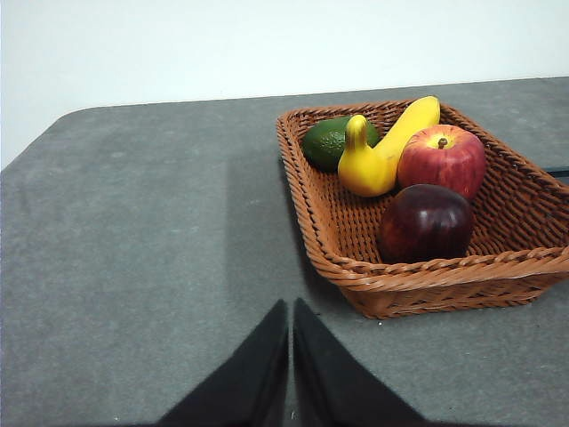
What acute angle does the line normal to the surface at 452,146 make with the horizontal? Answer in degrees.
~78°
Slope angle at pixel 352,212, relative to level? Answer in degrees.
~1°
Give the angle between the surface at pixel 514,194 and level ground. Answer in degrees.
~66°
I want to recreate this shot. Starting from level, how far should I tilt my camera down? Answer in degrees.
~33°
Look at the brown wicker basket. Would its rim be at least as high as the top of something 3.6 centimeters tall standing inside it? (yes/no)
yes
